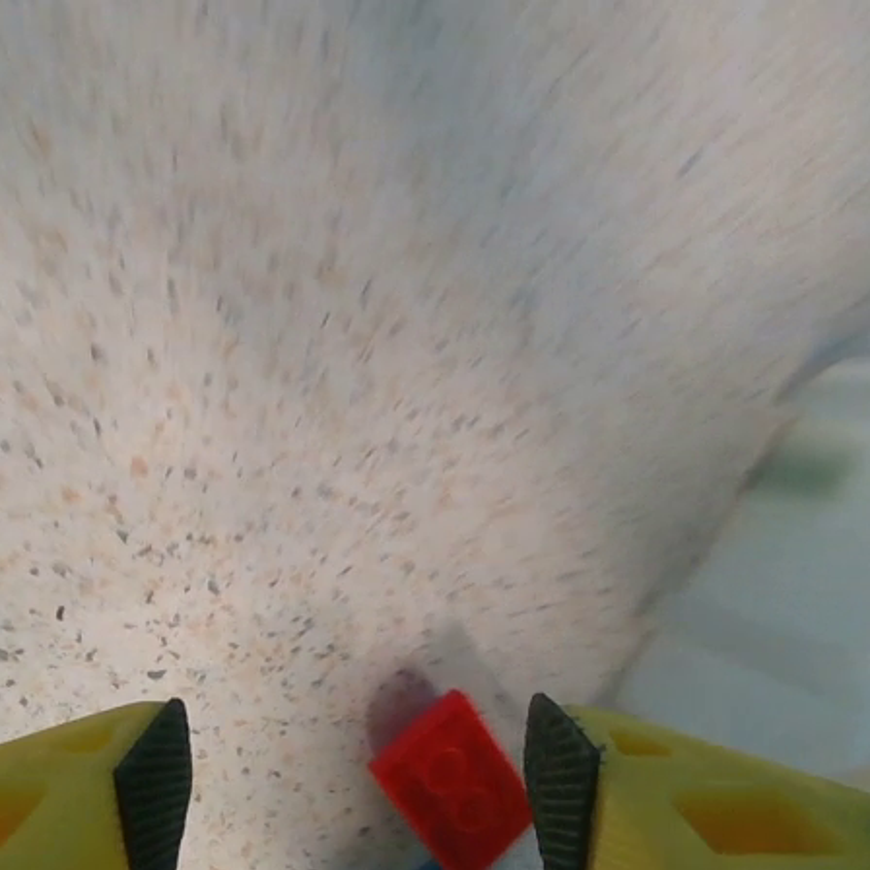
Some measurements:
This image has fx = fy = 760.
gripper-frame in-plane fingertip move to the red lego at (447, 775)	right by 0.9 inches, then down by 3.6 inches
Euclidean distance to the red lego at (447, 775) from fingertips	4.7 inches
